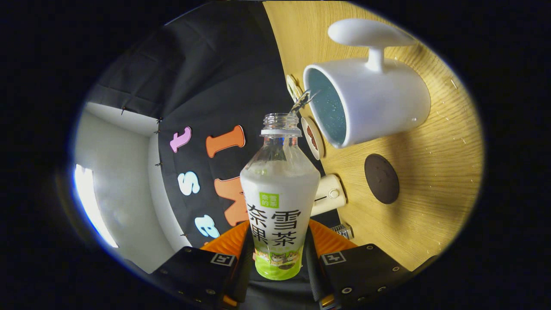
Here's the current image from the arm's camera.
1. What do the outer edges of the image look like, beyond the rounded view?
Dark, almost black
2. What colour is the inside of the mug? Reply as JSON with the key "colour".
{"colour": "teal"}
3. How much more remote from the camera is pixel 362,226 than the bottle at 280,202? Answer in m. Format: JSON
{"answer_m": 0.302}
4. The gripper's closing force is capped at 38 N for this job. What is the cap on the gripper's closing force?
38 N
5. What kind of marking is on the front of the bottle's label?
The label has large dark Chinese characters printed on it.
